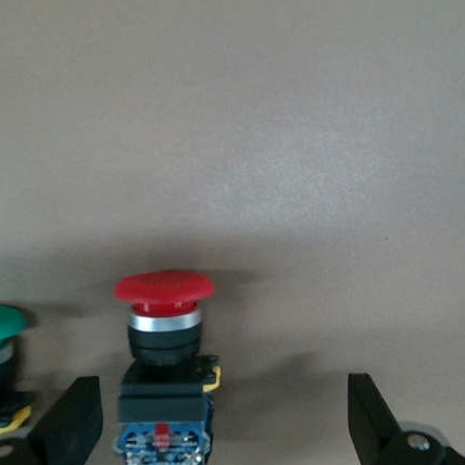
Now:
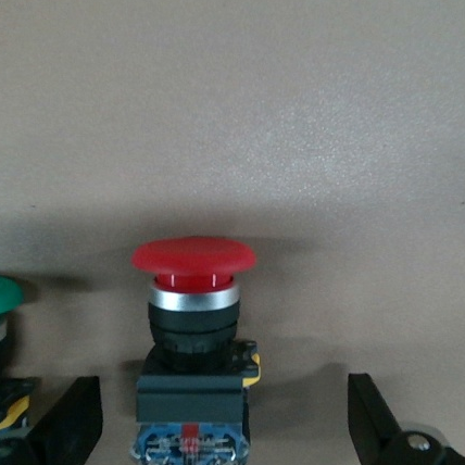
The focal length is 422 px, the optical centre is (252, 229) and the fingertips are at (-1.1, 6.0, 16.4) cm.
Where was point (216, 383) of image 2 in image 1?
[182, 390]
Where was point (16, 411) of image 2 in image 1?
[20, 417]
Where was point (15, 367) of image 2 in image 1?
[19, 382]
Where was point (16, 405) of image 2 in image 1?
[20, 413]
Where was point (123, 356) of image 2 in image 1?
[109, 370]
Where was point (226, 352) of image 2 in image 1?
[191, 364]
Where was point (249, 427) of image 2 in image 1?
[212, 427]
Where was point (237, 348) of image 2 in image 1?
[202, 361]
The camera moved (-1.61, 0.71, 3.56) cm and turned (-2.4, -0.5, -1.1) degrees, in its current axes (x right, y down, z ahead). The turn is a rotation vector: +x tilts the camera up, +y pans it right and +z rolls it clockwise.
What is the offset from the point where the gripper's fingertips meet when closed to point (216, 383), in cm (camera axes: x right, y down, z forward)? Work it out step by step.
Match in image 1: (182, 390)
Lens distortion: small
Corrected for the turn = (182, 390) rotated by (2.4, 0.5, 1.1) degrees = (184, 369)
Parallax in x = 184 − 216 = -32 px
Pixels from centre = 184 − 252 = -68 px
Depth = (focal length × move right − pixels from centre × move ahead) ÷ parallax = (422 × (-1.61) − (-68) × 3.56) ÷ (-32) = (-679.42 − (-242.08)) ÷ (-32) = -437.34 ÷ (-32) = 13.7 cm
Right of the camera = (x − centre x) × depth ÷ focal length = (216 − 252) × 13.7 ÷ 422 = -1.2 cm
Down from the camera = (y − centre y) × depth ÷ focal length = (383 − 229) × 13.7 ÷ 422 = 5.0 cm
Offset = (right, down, depth) − fingertips = (-1.2, 5.0, 13.7) − (-1.1, 6.0, 16.4) = (-0.1, -1.0, -2.7) cm
Between the fingers? maybe
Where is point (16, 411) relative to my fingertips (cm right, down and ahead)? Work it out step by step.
Match in image 1: (20, 417)
Lens distortion: small
Corrected for the turn = (20, 417) rotated by (2.4, 0.5, 1.1) degrees = (25, 391)
Parallax in y = 391 − 411 = -20 px
Pixels from centre = 391 − 229 = 162 px
Depth = (focal length × move down − pixels from centre × move ahead) ÷ parallax = (422 × 0.71 − 162 × 3.56) ÷ (-20) = (299.62 − 576.72) ÷ (-20) = -277.1 ÷ (-20) = 13.9 cm
Right of the camera = (x − centre x) × depth ÷ focal length = (16 − 252) × 13.9 ÷ 422 = -7.8 cm
Down from the camera = (y − centre y) × depth ÷ focal length = (411 − 229) × 13.9 ÷ 422 = 6.0 cm
Offset = (right, down, depth) − fingertips = (-7.8, 6.0, 13.9) − (-1.1, 6.0, 16.4) = (-6.7, 0.0, -2.5) cm
Between the fingers? no
